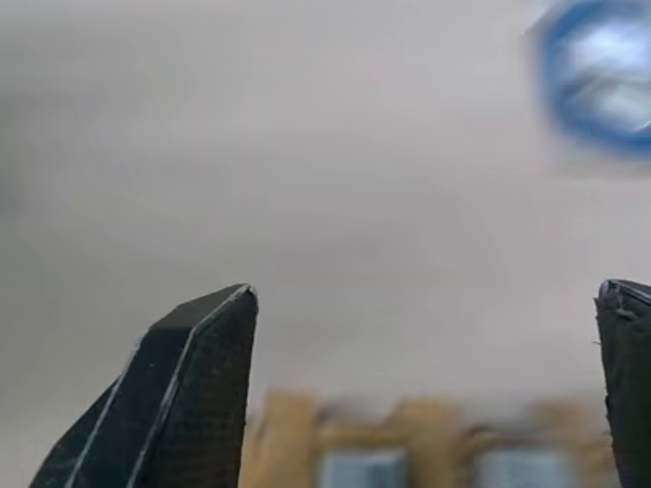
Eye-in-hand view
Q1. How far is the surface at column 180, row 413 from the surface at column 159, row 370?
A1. 0.6 centimetres

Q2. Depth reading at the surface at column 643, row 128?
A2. 34.9 centimetres

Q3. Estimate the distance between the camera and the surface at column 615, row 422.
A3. 8.9 centimetres

